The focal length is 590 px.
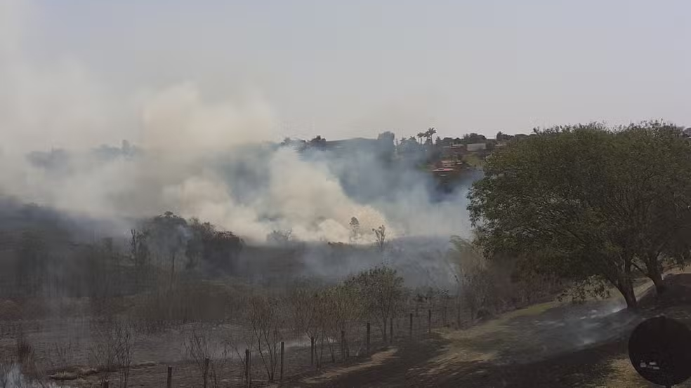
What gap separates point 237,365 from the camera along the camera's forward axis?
26.9m

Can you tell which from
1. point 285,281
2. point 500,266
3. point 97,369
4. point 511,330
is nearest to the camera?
point 97,369

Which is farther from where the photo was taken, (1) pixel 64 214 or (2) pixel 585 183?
(1) pixel 64 214

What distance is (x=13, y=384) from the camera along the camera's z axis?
2027cm

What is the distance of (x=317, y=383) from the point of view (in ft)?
75.2

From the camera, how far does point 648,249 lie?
948 inches

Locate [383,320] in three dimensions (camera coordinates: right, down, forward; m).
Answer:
(2.11, 7.14, 33.25)

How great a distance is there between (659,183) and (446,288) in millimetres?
26622

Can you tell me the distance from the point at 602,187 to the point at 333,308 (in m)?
12.7

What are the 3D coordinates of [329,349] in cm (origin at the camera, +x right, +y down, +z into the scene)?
(-80, 786, 3000)

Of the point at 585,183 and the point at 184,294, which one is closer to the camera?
the point at 585,183

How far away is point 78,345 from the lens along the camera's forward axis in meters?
29.9

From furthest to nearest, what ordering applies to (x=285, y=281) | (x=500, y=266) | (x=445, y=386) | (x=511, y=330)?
(x=285, y=281) > (x=500, y=266) > (x=511, y=330) > (x=445, y=386)

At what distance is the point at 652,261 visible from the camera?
2539 cm

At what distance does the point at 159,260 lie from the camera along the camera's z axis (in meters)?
49.7

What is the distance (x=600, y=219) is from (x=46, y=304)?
108 feet

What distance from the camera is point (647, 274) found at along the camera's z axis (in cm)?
2644

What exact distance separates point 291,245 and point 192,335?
28.0 m

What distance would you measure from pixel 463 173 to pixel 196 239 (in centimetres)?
3458

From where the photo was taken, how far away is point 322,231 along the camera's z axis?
62.9 metres

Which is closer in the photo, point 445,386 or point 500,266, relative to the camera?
point 445,386

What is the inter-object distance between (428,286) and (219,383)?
29.6 metres

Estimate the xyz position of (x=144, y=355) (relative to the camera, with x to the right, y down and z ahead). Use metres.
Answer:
(-9.75, 7.83, 28.72)
